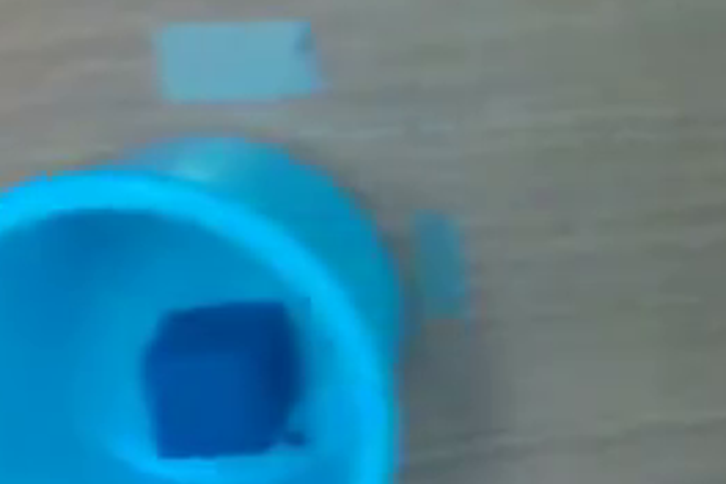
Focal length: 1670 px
For a grab at the centre of this view, which way should the robot correct to get the dark blue cube located at x=221, y=364, left or right?
left

To move the dark blue cube located at x=221, y=364 toward the middle of the image, do I slide it left or right?
right

